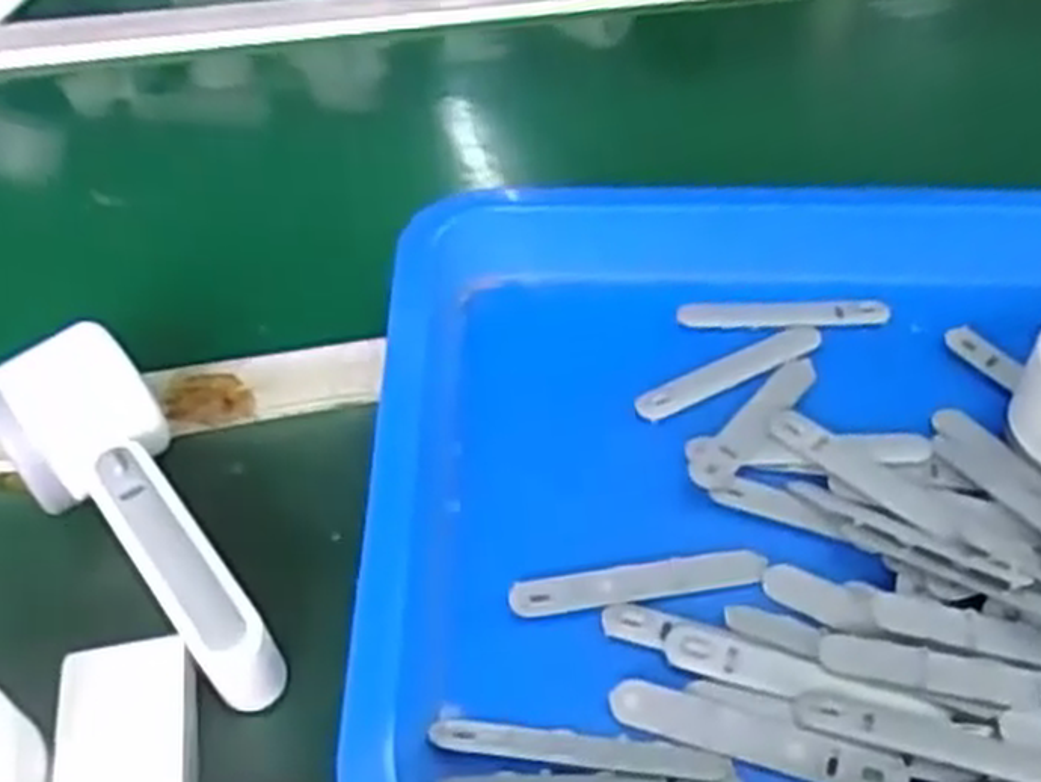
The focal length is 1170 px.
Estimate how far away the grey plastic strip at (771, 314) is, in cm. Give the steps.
Edges: (676, 317), (891, 313)
True size ≈ 9.7 cm
Apparent size = √((891 - 676)² + (317 - 313)²) = 215 px
Depth = focal length × true size / apparent size = 1170 × 9.7 / 215 = 52.8 cm
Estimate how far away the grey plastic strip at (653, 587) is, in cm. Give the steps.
Edges: (507, 602), (767, 563)
True size ≈ 9.5 cm
Apparent size = √((767 - 507)² + (602 - 563)²) = 263 px
Depth = focal length × true size / apparent size = 1170 × 9.5 / 263 = 42.3 cm
